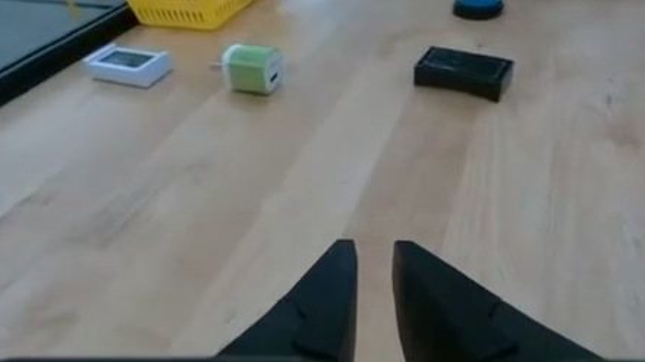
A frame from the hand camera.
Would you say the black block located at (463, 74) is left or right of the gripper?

right

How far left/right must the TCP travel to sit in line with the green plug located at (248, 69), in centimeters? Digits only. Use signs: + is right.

-6.7

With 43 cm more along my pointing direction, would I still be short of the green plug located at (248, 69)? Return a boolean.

False

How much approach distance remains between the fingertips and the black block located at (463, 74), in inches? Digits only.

9.0

